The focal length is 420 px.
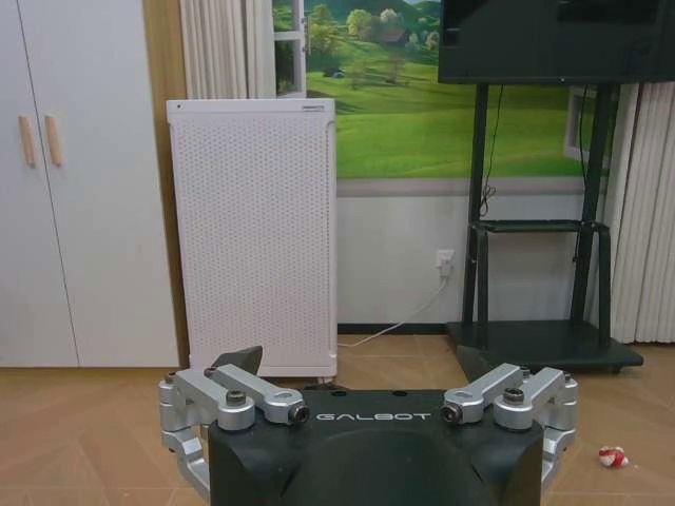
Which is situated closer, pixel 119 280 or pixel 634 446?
pixel 634 446

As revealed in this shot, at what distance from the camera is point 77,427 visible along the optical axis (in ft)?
4.51

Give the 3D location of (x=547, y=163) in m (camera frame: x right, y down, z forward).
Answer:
(0.952, -0.436, 1.880)

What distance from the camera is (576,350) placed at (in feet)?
5.62

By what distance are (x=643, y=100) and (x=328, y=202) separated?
138.5cm

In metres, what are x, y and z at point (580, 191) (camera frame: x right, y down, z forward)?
(1.117, -0.315, 1.906)

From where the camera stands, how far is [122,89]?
1.37 meters

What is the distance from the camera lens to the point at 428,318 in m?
2.08

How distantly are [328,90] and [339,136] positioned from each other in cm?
20.4

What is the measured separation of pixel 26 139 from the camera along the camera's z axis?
1.41 m

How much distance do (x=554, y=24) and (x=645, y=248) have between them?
1035mm

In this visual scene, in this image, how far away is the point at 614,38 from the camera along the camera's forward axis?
60.44 inches

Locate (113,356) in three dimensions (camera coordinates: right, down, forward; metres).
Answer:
(-0.883, 0.382, 1.612)

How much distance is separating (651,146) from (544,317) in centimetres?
88.5

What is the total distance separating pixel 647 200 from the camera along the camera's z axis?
1765mm

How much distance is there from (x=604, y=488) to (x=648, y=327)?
1085 mm

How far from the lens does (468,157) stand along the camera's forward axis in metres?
1.88

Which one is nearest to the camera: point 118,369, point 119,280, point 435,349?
point 119,280

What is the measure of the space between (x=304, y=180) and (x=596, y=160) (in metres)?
1.28

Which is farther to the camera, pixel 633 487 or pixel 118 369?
pixel 118 369

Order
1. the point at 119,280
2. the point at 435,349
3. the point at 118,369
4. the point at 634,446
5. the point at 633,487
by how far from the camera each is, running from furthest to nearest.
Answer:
the point at 435,349
the point at 118,369
the point at 119,280
the point at 634,446
the point at 633,487

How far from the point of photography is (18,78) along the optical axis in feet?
4.50
